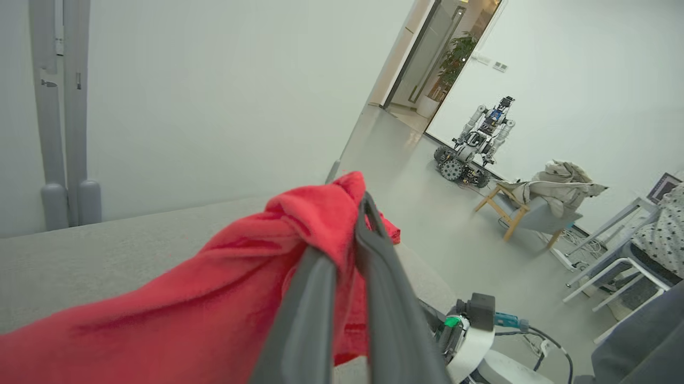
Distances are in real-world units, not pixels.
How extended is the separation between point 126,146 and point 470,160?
2907 millimetres

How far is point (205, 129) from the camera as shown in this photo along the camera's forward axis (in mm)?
745

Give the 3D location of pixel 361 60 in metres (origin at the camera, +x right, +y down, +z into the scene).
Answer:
(0.073, -0.480, 1.012)

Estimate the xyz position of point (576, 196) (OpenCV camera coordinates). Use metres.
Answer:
(1.874, 0.113, 2.016)

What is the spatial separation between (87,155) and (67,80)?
177 mm

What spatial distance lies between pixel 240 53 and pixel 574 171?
8.477 feet

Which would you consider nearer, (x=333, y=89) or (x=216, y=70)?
(x=216, y=70)

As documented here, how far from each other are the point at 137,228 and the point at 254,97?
0.516 m

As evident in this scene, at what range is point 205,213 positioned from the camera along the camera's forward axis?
1.624 feet

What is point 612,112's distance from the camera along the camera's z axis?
241.1cm

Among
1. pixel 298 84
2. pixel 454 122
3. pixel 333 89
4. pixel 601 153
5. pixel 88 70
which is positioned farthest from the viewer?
pixel 454 122

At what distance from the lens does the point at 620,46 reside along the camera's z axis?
231.1cm

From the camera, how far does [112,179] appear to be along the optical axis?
651 millimetres

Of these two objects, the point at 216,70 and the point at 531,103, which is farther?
the point at 531,103

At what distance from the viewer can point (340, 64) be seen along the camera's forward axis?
0.951 meters

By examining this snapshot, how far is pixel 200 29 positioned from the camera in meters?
0.582

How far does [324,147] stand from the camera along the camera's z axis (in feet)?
3.981

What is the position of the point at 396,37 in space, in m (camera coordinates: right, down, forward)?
(0.223, -0.599, 1.056)

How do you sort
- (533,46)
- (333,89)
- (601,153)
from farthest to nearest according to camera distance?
(533,46) → (601,153) → (333,89)

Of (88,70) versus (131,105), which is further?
(131,105)

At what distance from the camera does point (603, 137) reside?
2479 mm

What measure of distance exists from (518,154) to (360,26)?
9.543ft

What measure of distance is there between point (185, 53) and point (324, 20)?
424 millimetres
